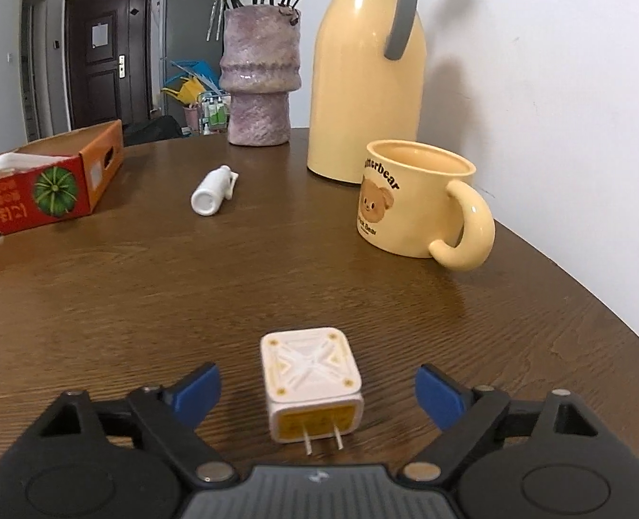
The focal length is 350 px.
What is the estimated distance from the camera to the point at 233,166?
469 mm

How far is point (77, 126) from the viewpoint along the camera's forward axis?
363.0cm

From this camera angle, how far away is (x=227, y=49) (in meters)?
0.484

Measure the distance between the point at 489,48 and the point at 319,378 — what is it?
48.6 centimetres

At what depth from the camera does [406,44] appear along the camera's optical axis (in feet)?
1.036

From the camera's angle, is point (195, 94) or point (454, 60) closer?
point (454, 60)

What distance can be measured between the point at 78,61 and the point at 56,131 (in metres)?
1.007

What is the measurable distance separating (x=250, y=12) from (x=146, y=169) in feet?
0.941

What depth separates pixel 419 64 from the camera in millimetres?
361

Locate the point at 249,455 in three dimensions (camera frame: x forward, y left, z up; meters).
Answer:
(0.139, 0.032, -0.087)

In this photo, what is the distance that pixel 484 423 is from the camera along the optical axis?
68mm

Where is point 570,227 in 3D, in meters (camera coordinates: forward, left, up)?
(0.344, -0.298, 0.044)

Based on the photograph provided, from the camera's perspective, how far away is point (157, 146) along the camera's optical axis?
0.578m

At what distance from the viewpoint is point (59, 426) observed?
0.062m

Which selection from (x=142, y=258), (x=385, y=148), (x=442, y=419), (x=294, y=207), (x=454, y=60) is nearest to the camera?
(x=442, y=419)

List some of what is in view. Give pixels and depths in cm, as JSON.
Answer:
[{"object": "yellow bear mug", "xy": [416, 201], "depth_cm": 26.1}, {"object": "small white bottle", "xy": [213, 189], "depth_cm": 32.8}, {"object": "yellow thermos", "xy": [366, 66], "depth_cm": 34.9}]

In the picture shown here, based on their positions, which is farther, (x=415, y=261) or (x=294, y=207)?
(x=294, y=207)

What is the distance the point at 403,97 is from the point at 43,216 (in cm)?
43.4
